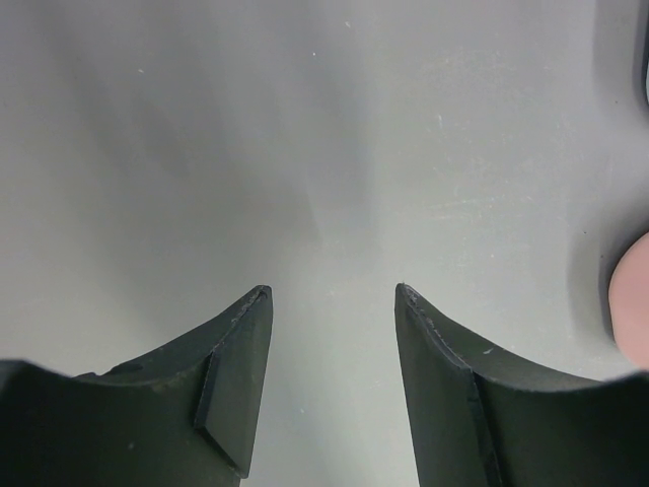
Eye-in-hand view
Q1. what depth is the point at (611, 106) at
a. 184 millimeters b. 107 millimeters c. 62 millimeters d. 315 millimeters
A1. a.

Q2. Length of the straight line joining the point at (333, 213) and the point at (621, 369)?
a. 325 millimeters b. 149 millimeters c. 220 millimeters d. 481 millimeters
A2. c.

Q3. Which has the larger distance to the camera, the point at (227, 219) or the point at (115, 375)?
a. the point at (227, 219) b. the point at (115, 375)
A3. a.

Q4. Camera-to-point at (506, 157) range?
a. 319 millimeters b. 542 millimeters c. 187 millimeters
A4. c.

